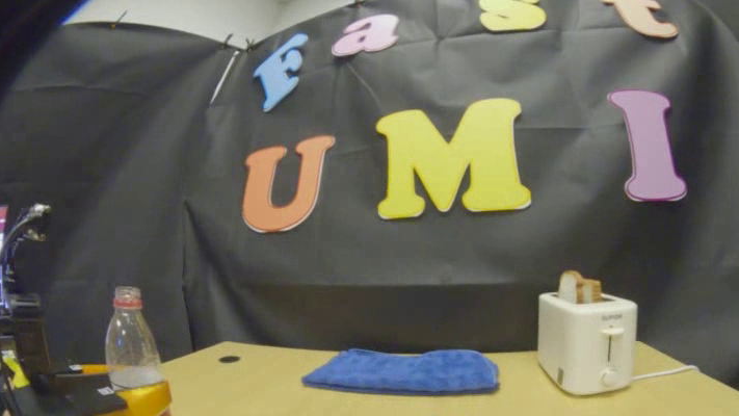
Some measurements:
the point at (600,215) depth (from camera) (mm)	576
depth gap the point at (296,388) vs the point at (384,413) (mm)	120
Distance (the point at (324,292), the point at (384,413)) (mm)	432
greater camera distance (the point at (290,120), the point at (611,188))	point at (290,120)
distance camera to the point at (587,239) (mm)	587
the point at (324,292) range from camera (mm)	817
